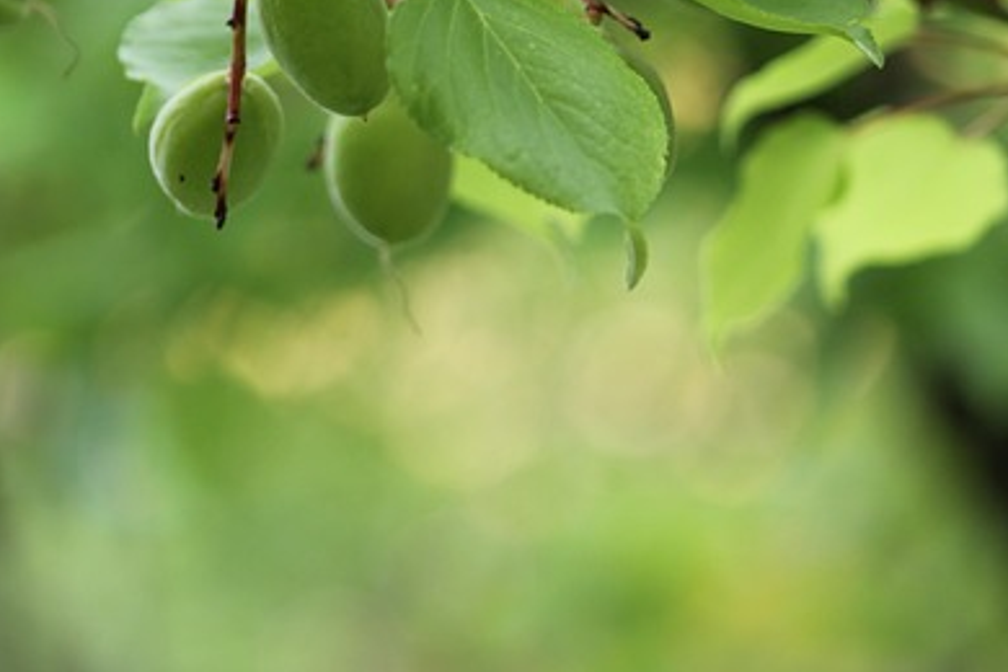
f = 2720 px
Question: From this vantage point, how far off is the fruit stem at [236, 47], in inches? Answer in JSON.
Answer: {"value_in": 18.9}

Question: Could you estimate how far the green leaf at [528, 91] is from the camera, in inches? Answer in JSON.
Answer: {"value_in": 18.0}

Question: Tell me the distance from the viewpoint to the unripe plum at [324, 19]. (in inches) Answer in JSON.
Answer: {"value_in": 18.3}

Question: From this vantage point, how far off is the spot at [642, 120], in inches? Answer in JSON.
Answer: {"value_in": 18.1}

Question: Is the spot at [205, 133] more remote from the camera than the spot at [776, 270]? Answer in JSON.
Answer: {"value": false}

Question: What's the depth to the spot at [438, 102], in inches? Answer in JSON.
Answer: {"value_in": 17.8}

